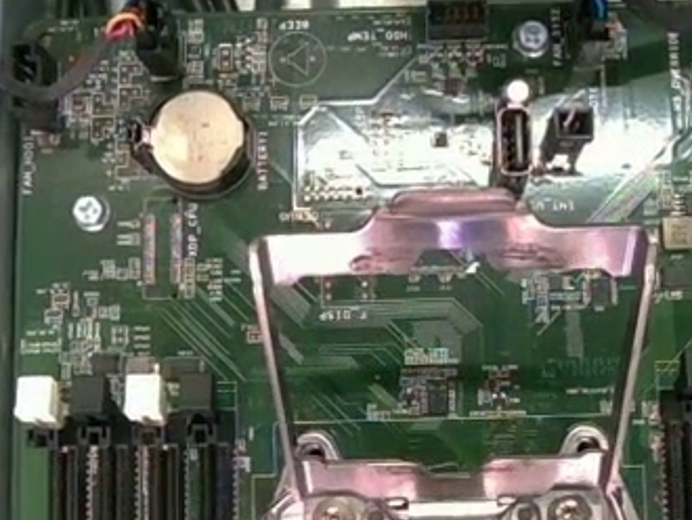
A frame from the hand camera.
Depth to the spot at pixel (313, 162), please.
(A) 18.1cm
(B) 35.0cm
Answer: A
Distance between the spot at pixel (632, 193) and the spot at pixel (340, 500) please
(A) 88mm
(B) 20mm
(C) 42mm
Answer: A
